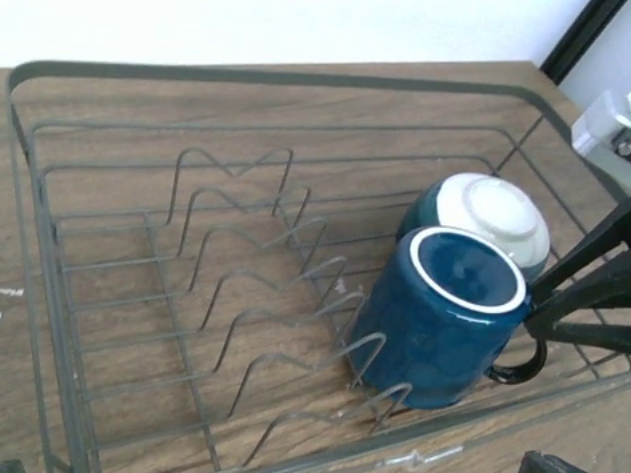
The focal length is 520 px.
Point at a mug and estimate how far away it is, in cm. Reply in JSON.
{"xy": [448, 300], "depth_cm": 27.4}
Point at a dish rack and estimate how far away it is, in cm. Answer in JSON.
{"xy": [212, 211], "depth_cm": 41.9}
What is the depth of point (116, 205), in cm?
39.5
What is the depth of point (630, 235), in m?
0.285
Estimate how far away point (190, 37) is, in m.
0.502
